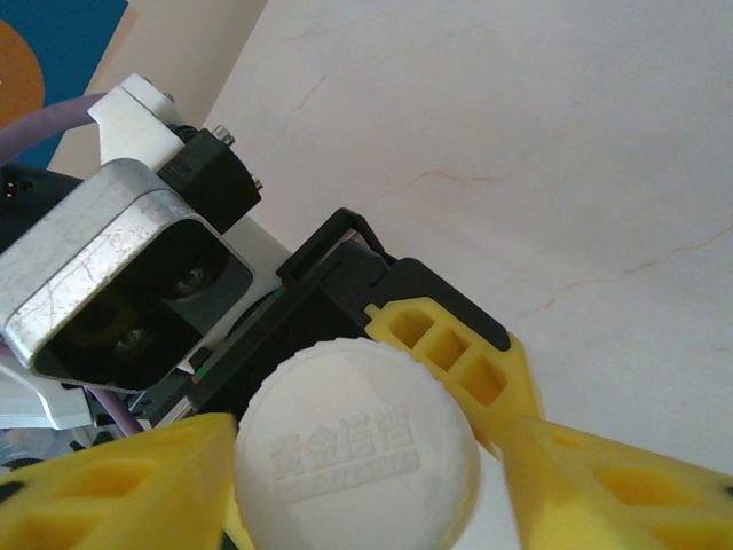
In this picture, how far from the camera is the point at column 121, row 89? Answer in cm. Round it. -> 11 cm
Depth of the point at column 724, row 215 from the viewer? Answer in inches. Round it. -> 10 in
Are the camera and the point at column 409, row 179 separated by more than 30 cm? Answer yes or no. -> Yes
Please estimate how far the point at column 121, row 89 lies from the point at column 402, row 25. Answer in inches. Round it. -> 17 in
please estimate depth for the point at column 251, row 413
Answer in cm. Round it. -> 9 cm
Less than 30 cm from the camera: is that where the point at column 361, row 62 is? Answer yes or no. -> No
